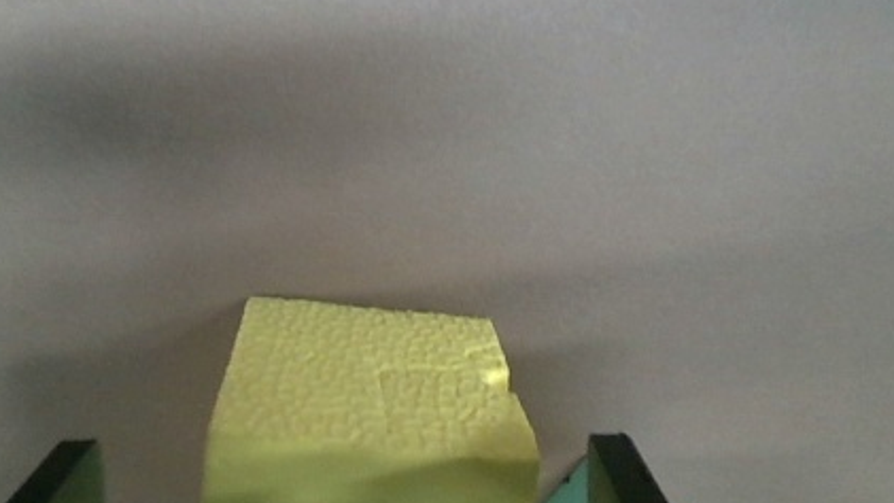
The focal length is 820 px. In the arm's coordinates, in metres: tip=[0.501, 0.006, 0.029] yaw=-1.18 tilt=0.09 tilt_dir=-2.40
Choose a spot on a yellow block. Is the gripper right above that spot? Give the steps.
Yellow block: at (368, 474)
Going straight down, the gripper lands at: (348, 446)
Offset right in the picture ≈ 0.004 m
Offset up in the picture ≈ 0.010 m, ignoring height (the point only appears below the landing spot because of the viewpoint)
Picture right, in the arm's axes = (cos(yaw), sin(yaw)) = (cos(-1.18), sin(-1.18)) = (0.381, -0.925)
Picture up, in the arm's axes = (-sin(yaw), cos(yaw)) = (0.925, 0.381)
Move = offset right · picture right + offset up · picture up = 0.004 · (0.381, -0.925) + 0.010 · (0.925, 0.381) = (0.011, 0.000) m
Goal = tip + move = (0.501, 0.006) + (0.011, 0.000) = (0.512, 0.006) m
Length of the move = √(0.011² + 0.000²) = 0.011 m
Lined up (within 0.02 m)? 0.011 < 0.02, so yes
